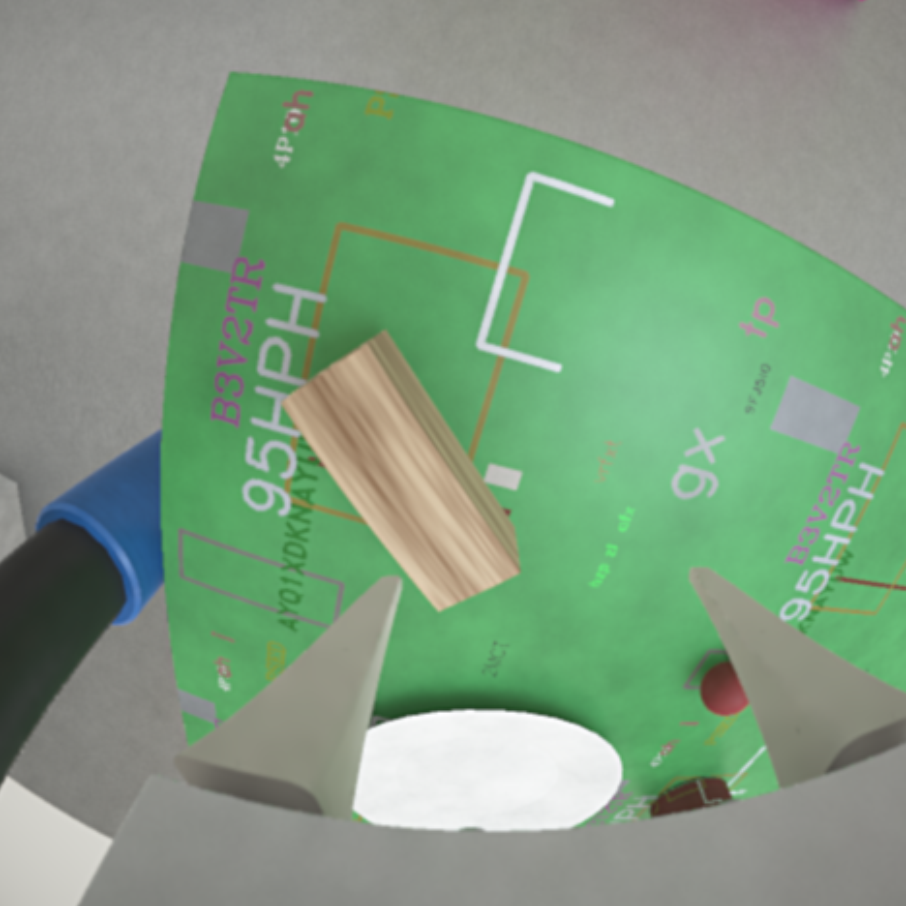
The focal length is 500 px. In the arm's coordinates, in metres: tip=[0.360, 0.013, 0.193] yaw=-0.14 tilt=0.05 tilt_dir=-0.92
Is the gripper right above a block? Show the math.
Block: at (405, 473)
Where the gripper would land: (518, 442)
Offset right in the picture ≈ -0.046 m
Offset up in the picture ≈ 0.003 m
Picture right, in the arm's axes = (cos(yaw), sin(yaw)) = (cos(-0.14), sin(-0.14)) = (0.990, -0.140)
Picture up, in the arm's axes = (-sin(yaw), cos(yaw)) = (0.140, 0.990)
Move = offset right · picture right + offset up · picture up = -0.046 · (0.990, -0.140) + 0.003 · (0.140, 0.990) = (-0.045, 0.009) m
New position = tip + move = (0.360, 0.013) + (-0.045, 0.009) = (0.315, 0.022) m
Length of the move = √((-0.045)² + 0.009²) = 0.046 m
Lined up (within 0.02 m)? 0.046 ≥ 0.02, so no
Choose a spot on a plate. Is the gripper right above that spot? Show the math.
Plate: at (484, 771)
Where the gripper would land: (518, 442)
Offset right in the picture ≈ -0.019 m
Offset up in the picture ≈ -0.256 m
Picture right, in the arm's axes = (cos(yaw), sin(yaw)) = (cos(-0.14), sin(-0.14)) = (0.990, -0.140)
Picture up, in the arm's axes = (-sin(yaw), cos(yaw)) = (0.140, 0.990)
Move = offset right · picture right + offset up · picture up = -0.019 · (0.990, -0.140) + (-0.256) · (0.140, 0.990) = (-0.055, -0.251) m
New position = tip + move = (0.360, 0.013) + (-0.055, -0.251) = (0.305, -0.238) m
Length of the move = √((-0.055)² + (-0.251)²) = 0.257 m
Lined up (within 0.02 m)? 0.257 ≥ 0.02, so no
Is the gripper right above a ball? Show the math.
Ball: at (723, 690)
Where the gripper would land: (518, 442)
Offset right in the picture ≈ 0.126 m
Offset up in the picture ≈ -0.156 m
Picture right, in the arm's axes = (cos(yaw), sin(yaw)) = (cos(-0.14), sin(-0.14)) = (0.990, -0.140)
Picture up, in the arm's axes = (-sin(yaw), cos(yaw)) = (0.140, 0.990)
Move = offset right · picture right + offset up · picture up = 0.126 · (0.990, -0.140) + (-0.156) · (0.140, 0.990) = (0.103, -0.172) m
New position = tip + move = (0.360, 0.013) + (0.103, -0.172) = (0.463, -0.159) m
Length of the move = √(0.103² + (-0.172)²) = 0.200 m
Lined up (within 0.02 m)? 0.200 ≥ 0.02, so no
